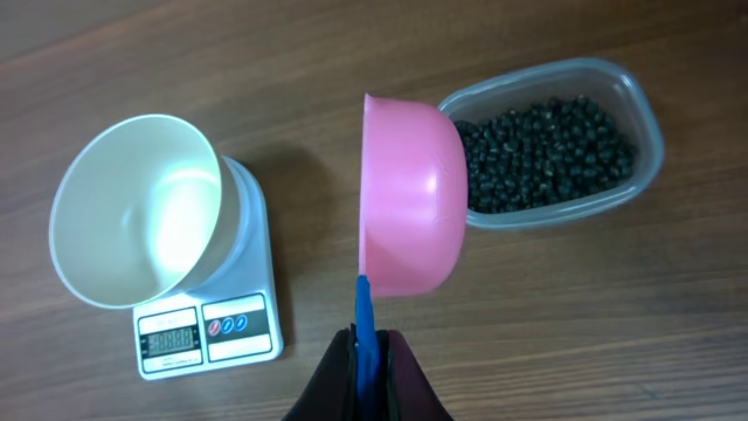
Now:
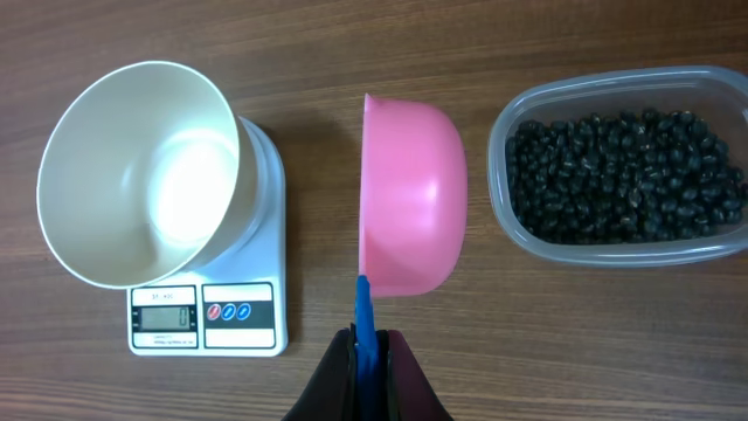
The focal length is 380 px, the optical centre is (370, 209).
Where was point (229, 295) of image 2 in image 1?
[226, 310]
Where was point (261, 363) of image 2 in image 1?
[261, 368]
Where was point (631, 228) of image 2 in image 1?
[549, 193]
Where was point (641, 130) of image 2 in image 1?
[548, 115]
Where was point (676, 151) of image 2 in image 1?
[575, 127]
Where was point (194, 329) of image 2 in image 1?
[198, 346]
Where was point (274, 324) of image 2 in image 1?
[269, 329]
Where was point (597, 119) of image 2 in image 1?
[513, 112]
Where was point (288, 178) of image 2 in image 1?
[268, 202]
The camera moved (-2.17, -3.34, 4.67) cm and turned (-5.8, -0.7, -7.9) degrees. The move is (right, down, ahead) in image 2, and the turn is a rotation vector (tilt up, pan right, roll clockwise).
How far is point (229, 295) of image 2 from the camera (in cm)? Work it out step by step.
Match in image 1: (226, 310)
Lens distortion: small
With the camera's turn undone = (226, 310) rotated by (5.8, 0.7, 7.9) degrees = (224, 250)
Shift in y = 250 - 295 = -45 px
Pixels from centre = 250 - 209 = 41 px
Depth = (focal length × move down - pixels from centre × move ahead) / shift = (380 × (-3.34) - 41 × 4.67) / (-45) = (-1269.2 - 191.47) / (-45) = -1460.67 / (-45) = 32.5 cm
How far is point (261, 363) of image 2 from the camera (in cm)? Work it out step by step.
Match in image 1: (261, 368)
Lens distortion: small
With the camera's turn undone = (261, 368) rotated by (5.8, 0.7, 7.9) degrees = (252, 309)
Shift in y = 309 - 363 = -54 px
Pixels from centre = 309 - 209 = 100 px
Depth = (focal length × move down - pixels from centre × move ahead) / shift = (380 × (-3.34) - 100 × 4.67) / (-54) = (-1269.2 - 467) / (-54) = -1736.2 / (-54) = 32.2 cm
